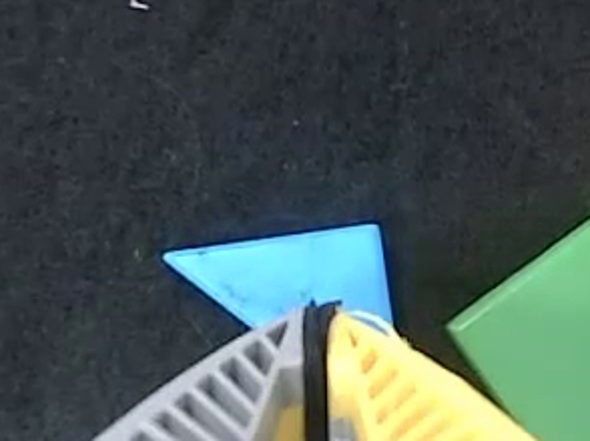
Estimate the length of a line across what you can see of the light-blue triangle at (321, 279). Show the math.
Real span ~ 2.8 cm
Edges: (206, 296), (385, 271)
Span in pixels = sqrt((385 - 206)**2 + (296 - 271)**2) = 181 px
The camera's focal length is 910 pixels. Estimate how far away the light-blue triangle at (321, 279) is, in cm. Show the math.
Depth = focal length * real span / span in pixels = 910 * 2.8 / 181 = 14.1 cm
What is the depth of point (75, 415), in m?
0.14
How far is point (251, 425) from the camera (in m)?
0.10
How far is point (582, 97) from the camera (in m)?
0.15
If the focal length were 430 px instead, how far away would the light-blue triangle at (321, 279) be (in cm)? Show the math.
Depth = focal length * real span / span in pixels = 430 * 2.8 / 181 = 6.7 cm
